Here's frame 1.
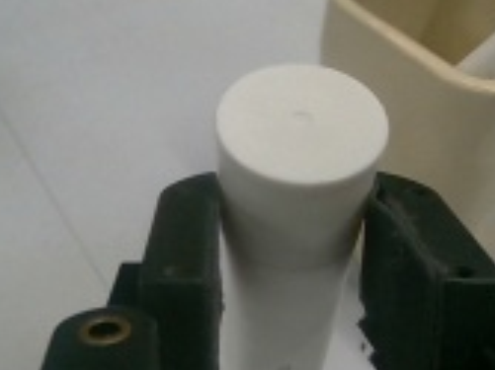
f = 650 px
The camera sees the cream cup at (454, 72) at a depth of 19 centimetres.
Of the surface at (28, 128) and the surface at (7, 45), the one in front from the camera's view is the surface at (28, 128).
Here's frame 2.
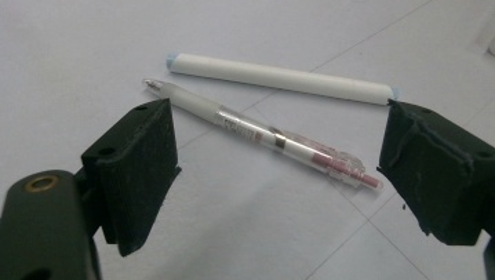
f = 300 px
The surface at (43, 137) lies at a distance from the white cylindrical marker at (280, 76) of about 14 centimetres.
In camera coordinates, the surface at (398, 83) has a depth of 20 centimetres.
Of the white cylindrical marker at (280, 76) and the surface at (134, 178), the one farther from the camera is the white cylindrical marker at (280, 76).
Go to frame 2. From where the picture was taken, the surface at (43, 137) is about 17 centimetres away.
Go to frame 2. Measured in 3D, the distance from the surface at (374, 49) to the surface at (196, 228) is 18 centimetres.
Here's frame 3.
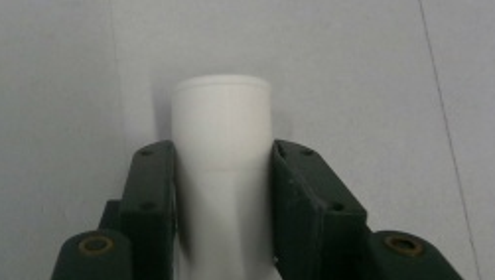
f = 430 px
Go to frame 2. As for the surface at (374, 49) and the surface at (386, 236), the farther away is the surface at (374, 49).
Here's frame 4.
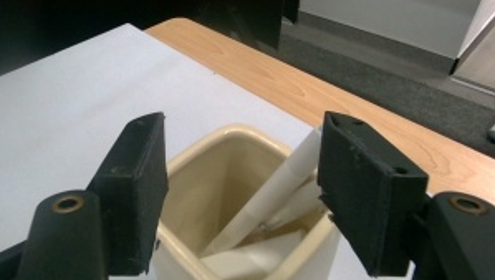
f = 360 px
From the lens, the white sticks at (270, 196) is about 18 centimetres away.
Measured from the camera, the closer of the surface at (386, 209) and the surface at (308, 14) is the surface at (386, 209).
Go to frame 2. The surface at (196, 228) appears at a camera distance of 14 centimetres.
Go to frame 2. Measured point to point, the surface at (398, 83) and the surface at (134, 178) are 18 centimetres apart.
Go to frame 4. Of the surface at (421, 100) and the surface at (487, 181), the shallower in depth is the surface at (487, 181).
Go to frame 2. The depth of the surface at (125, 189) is 8 centimetres.
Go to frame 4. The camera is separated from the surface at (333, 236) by 17 centimetres.
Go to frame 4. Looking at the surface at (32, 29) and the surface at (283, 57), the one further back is the surface at (283, 57).
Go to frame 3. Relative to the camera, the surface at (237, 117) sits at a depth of 8 centimetres.
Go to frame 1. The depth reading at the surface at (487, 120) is 19 centimetres.
